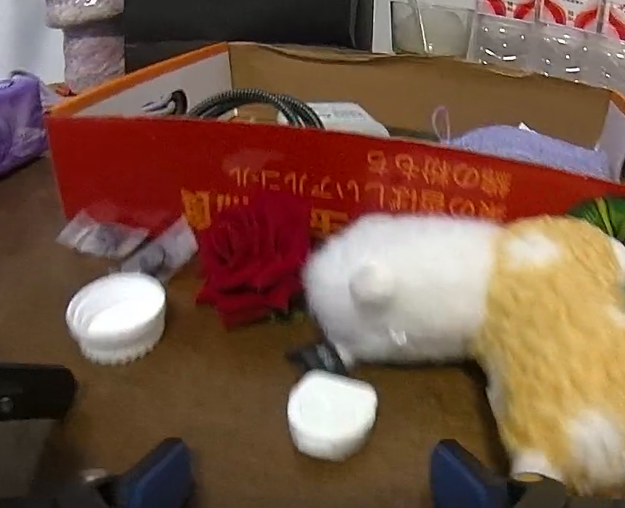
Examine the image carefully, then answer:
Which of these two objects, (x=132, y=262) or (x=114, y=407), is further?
(x=132, y=262)

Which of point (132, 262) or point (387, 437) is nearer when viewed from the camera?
point (387, 437)

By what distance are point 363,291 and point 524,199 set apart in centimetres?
8.1

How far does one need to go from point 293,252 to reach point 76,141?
0.456ft

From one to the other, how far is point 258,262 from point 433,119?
26.0 cm

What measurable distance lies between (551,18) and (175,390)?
48.2 centimetres

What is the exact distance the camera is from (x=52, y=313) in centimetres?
22.9

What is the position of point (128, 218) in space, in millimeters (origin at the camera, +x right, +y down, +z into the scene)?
(-98, -21, 278)

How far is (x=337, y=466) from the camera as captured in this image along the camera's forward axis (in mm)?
161

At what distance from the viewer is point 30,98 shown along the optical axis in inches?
15.33

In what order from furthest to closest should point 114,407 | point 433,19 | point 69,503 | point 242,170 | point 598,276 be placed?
point 433,19
point 242,170
point 114,407
point 598,276
point 69,503

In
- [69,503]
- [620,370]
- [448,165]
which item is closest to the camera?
[69,503]

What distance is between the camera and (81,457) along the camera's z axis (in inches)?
6.32

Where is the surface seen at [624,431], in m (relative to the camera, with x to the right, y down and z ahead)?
(0.086, 0.046, 0.125)

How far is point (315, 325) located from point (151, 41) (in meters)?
0.45

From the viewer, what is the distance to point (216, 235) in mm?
229

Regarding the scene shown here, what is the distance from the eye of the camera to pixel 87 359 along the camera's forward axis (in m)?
0.20

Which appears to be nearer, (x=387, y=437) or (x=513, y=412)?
(x=513, y=412)

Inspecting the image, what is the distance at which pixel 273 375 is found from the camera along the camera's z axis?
197 mm

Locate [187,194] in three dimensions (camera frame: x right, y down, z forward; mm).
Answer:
(-61, -30, 260)

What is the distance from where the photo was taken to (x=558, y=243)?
171 mm

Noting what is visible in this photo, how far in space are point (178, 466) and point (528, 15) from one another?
0.51 m

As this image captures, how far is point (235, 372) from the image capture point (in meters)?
0.20
